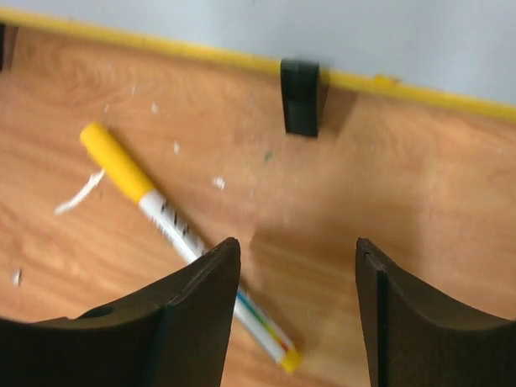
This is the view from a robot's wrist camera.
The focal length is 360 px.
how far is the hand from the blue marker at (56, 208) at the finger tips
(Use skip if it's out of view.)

skip

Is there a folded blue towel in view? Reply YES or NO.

NO

